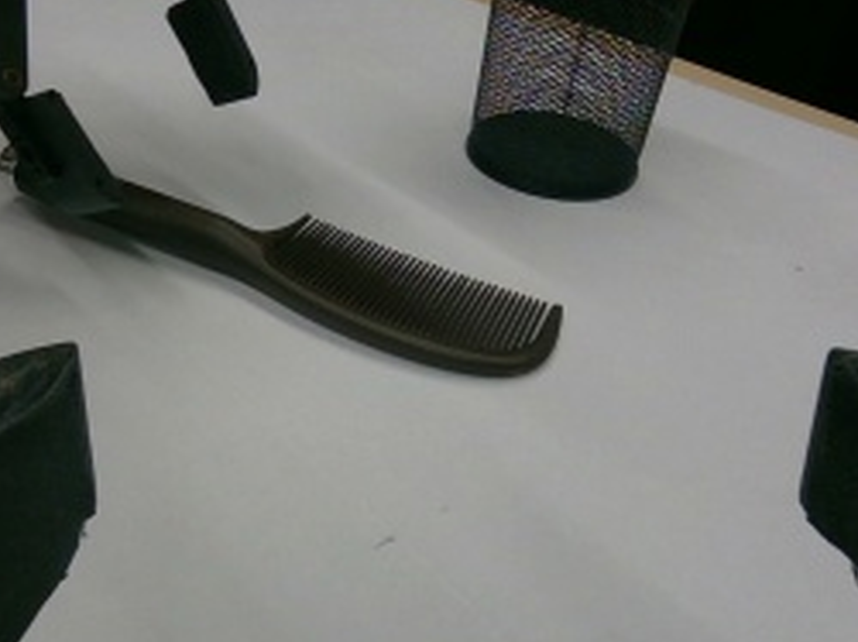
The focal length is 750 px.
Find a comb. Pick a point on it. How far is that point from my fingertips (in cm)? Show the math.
Where the fingertips would meet: pixel (442, 368), depth ≈ 11.2 cm
Comb: pixel (416, 310), depth ≈ 25.5 cm
Ahead = object depth - fingertip depth = 25.5 - 11.2 = 14.3 cm
Right of the fingertips ≈ 0.3 cm
Down from the fingertips ≈ -1.1 cm
Straight-line distance = √(ahead² + right² + down²) = √(14.3² + 0.3² + (-1.1)²) = 14.3 cm
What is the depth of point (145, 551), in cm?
18.1
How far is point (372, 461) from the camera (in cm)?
20.8
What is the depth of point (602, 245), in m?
0.306
